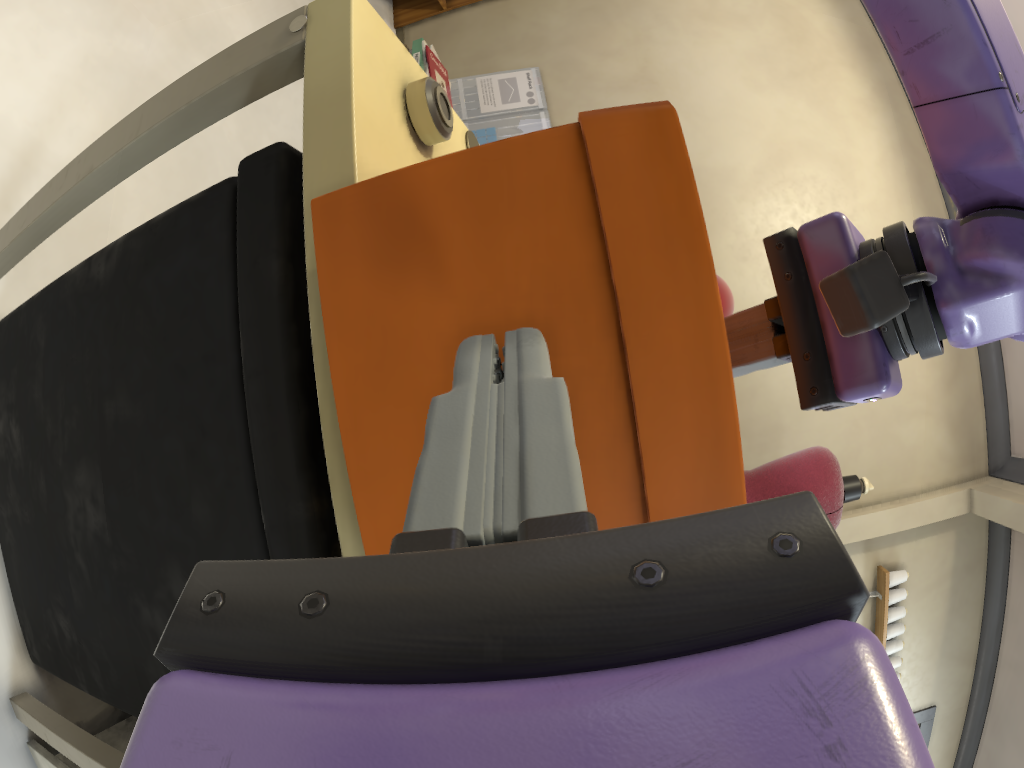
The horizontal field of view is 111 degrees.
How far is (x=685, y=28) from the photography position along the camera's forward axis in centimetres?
190.3

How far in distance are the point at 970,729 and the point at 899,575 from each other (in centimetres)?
115.9

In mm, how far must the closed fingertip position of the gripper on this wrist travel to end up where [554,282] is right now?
45

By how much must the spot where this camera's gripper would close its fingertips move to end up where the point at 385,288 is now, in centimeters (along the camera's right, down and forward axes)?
(-4.7, -3.4, 4.3)

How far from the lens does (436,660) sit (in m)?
0.053

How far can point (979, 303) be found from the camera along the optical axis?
0.535 feet

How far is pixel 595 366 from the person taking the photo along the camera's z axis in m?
0.179

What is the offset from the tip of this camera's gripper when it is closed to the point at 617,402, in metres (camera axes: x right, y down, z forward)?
(0.037, 0.009, 0.024)

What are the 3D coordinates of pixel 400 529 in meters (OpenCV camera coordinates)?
(-0.044, 0.058, 0.201)

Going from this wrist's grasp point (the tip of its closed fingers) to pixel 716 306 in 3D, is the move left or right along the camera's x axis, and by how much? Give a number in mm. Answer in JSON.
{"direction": "right", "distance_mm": 70}

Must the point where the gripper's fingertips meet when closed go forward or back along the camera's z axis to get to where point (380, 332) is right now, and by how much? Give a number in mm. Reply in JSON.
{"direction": "forward", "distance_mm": 44}

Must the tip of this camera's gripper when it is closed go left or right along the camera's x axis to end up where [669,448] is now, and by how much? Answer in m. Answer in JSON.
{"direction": "right", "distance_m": 0.055}

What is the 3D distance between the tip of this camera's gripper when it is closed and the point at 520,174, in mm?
78

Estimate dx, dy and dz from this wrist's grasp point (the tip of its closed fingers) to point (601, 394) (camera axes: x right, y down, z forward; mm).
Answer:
(32, 7, 25)

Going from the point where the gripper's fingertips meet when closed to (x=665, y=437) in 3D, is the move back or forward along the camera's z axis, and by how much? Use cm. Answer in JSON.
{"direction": "forward", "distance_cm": 1.9}

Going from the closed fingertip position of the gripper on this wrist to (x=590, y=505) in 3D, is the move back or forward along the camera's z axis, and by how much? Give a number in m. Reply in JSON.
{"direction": "forward", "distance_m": 0.029}

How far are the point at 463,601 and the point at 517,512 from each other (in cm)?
2.7

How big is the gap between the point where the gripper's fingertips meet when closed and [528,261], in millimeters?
50

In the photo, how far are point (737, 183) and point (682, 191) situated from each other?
2024 mm

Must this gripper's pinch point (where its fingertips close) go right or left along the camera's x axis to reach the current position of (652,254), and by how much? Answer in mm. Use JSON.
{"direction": "right", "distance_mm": 49}
